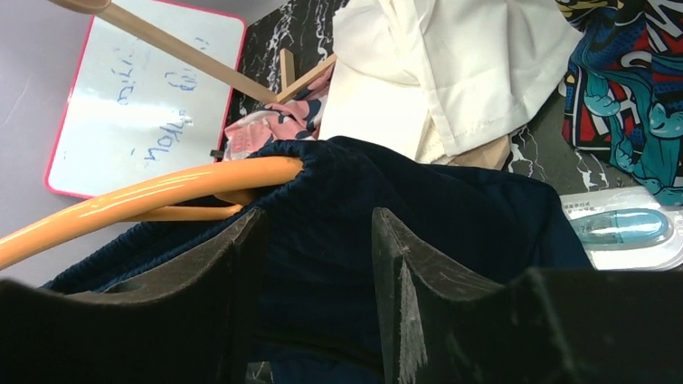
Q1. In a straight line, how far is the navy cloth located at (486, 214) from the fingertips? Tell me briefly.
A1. It measures 18.1 centimetres.

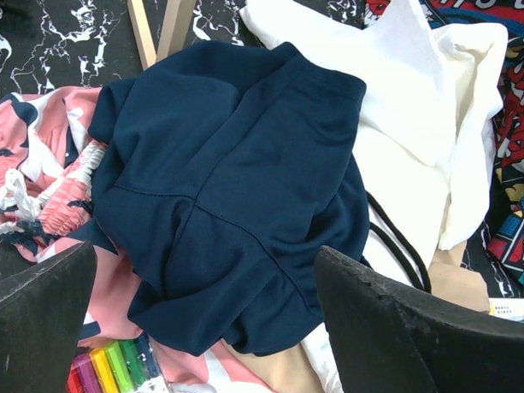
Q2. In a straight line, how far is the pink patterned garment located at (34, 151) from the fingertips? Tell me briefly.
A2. It measures 20.7 centimetres.

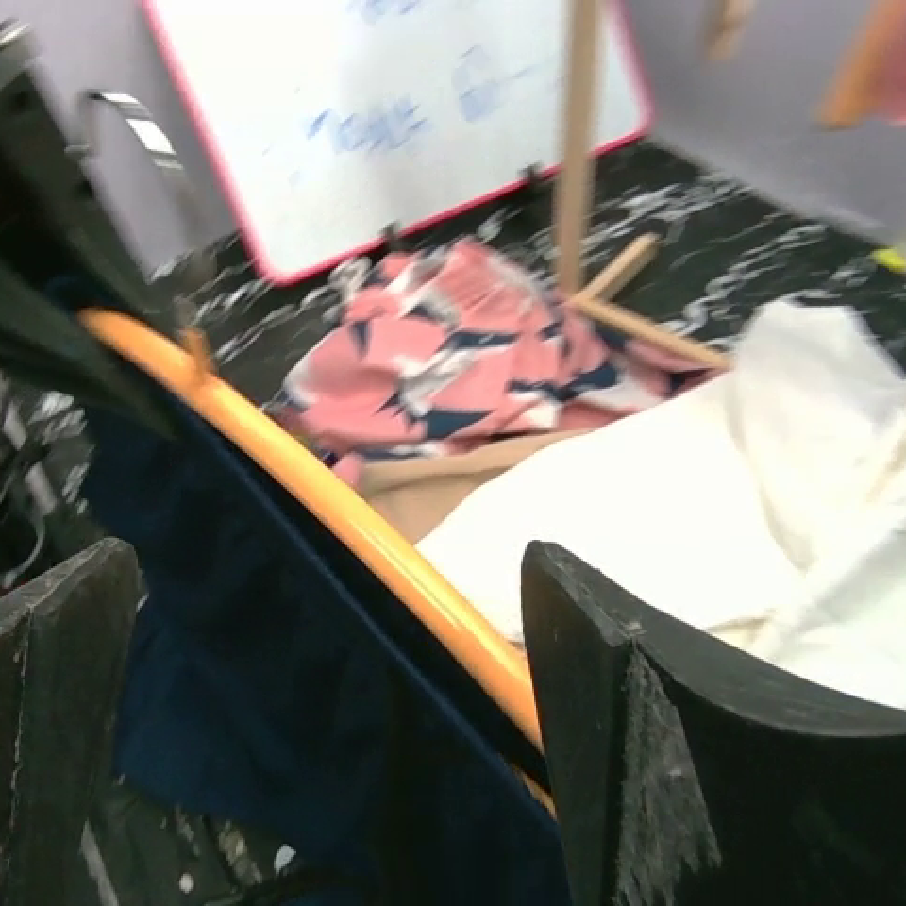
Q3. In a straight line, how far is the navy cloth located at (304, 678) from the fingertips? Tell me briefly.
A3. It measures 19.0 centimetres.

